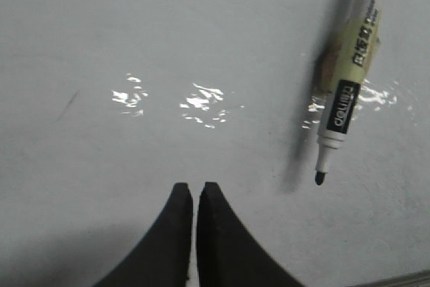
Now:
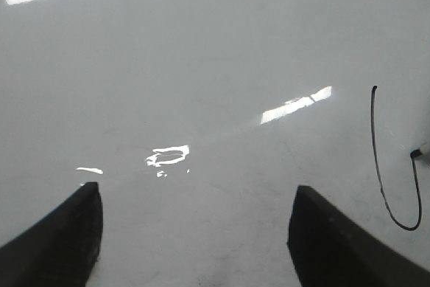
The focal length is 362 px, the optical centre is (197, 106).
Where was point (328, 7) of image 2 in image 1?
out of view
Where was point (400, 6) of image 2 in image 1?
out of view
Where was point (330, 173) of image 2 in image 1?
[411, 100]
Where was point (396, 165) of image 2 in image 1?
out of view
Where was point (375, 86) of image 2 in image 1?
out of view
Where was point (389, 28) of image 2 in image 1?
out of view
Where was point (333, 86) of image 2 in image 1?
out of view
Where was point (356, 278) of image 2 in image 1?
on the gripper
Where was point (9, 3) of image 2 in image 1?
out of view
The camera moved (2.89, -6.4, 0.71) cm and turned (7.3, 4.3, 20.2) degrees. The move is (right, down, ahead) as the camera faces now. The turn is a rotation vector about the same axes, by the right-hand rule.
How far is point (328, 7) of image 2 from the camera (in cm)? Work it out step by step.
Same point in image 1: out of view, so can't triangulate
Estimated depth ≈ 27.0 cm
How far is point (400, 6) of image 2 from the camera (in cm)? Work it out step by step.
Same point in image 1: out of view, so can't triangulate
Estimated depth ≈ 30.5 cm
